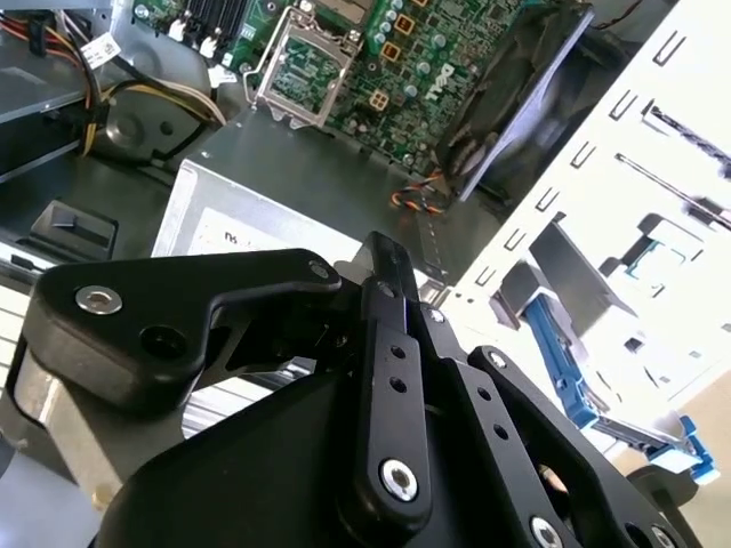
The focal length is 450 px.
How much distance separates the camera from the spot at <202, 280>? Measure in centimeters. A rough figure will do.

9 centimeters

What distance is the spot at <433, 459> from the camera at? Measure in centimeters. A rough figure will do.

8 centimeters

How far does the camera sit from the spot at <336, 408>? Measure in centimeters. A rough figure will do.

8 centimeters

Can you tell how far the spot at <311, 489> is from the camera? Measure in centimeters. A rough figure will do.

6 centimeters

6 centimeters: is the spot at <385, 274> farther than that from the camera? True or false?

true

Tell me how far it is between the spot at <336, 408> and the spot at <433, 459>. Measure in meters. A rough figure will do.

0.02 meters

